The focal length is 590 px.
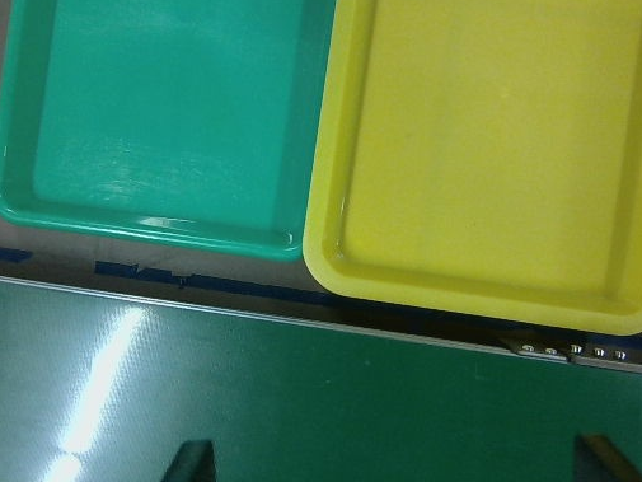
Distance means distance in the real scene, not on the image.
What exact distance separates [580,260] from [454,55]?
0.178 m

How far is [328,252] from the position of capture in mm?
426

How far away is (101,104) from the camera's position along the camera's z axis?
0.458 m

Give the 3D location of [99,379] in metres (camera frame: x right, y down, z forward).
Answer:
(-0.143, 0.090, 0.390)

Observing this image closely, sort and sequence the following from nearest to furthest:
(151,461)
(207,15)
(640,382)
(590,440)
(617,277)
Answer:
(590,440), (640,382), (151,461), (617,277), (207,15)

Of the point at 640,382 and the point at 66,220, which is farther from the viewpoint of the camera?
the point at 66,220

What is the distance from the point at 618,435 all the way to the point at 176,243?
321 mm

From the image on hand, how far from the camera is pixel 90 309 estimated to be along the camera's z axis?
0.390 metres

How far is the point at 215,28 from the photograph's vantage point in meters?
0.451

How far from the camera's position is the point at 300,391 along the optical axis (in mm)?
380

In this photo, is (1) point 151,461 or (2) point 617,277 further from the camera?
(2) point 617,277

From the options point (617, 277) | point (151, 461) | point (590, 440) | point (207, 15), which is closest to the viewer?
point (590, 440)

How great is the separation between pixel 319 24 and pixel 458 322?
246mm

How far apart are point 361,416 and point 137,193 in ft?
0.773

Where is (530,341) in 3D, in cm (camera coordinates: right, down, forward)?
(15.1, 7.2, 42.0)

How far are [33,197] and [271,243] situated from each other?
0.619ft

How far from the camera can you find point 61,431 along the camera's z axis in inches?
15.44

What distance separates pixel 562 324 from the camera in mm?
404

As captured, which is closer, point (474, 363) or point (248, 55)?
point (474, 363)

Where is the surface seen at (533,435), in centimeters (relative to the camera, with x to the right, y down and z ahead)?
(13.3, 12.2, 36.7)

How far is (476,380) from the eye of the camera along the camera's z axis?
37.0 cm

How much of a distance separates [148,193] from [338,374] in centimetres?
20.3

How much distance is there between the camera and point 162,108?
0.455m
